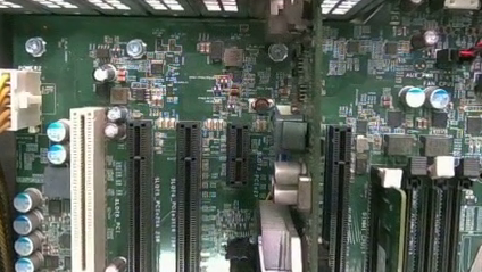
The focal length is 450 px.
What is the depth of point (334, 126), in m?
0.18
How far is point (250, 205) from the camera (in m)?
0.19
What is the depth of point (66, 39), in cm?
18.5
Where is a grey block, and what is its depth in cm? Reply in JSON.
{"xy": [56, 179], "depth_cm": 18.5}
